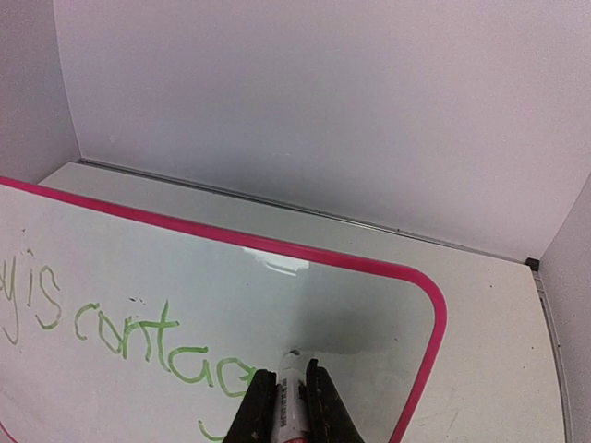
The estimated depth of point (342, 330) from the camera is 14cm.
Between the marker near (290, 406) and point (340, 316), the one closer to the camera is the marker near (290, 406).
Relative to point (417, 368), point (495, 261) is further back by 36cm.
Comparing point (429, 398) and point (280, 383), the smaller distance from the camera belongs to point (280, 383).
Measured point to point, point (342, 330) and the marker near (290, 406) are 7cm apart.
The direct distance between point (431, 118) and point (280, 383) works out to 47cm.
